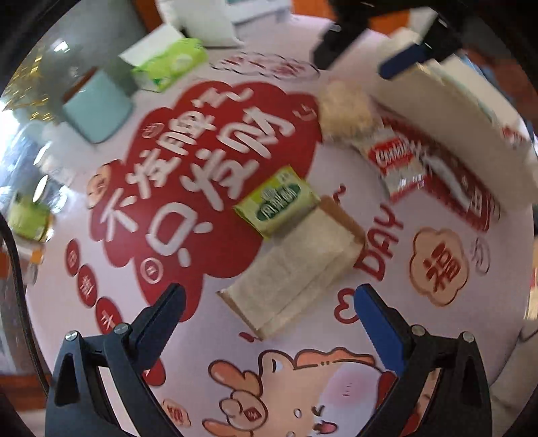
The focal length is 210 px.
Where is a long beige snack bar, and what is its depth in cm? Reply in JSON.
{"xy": [288, 278], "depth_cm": 15.6}
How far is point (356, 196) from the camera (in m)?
0.185
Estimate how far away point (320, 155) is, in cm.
20.2
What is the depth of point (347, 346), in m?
0.145
